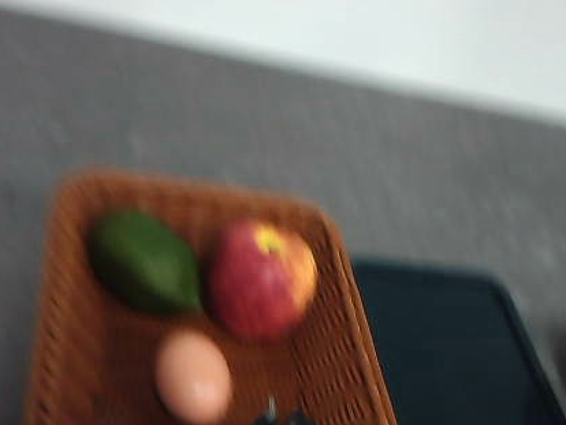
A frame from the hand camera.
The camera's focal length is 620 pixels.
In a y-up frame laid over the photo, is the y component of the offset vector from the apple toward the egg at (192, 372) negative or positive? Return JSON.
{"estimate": "negative"}
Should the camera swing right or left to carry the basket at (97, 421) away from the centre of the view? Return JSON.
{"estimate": "right"}
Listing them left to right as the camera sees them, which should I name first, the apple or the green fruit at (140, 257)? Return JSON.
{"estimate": "the green fruit"}
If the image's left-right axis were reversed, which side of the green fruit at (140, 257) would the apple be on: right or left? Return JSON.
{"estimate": "left"}
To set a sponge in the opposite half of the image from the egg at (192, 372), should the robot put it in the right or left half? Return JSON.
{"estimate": "right"}
